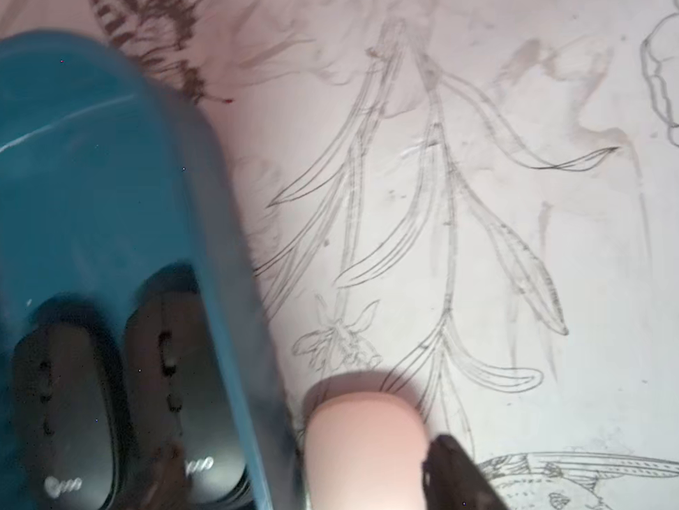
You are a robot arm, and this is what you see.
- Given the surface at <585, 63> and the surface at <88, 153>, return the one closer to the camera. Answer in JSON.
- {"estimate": "surface at <585, 63>"}
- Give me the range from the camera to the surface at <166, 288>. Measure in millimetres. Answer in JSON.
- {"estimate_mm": 225}
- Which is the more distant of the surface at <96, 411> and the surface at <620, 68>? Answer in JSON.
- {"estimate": "surface at <96, 411>"}
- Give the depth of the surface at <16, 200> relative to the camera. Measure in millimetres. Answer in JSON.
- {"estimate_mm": 227}
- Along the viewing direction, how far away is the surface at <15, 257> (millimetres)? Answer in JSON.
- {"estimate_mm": 234}
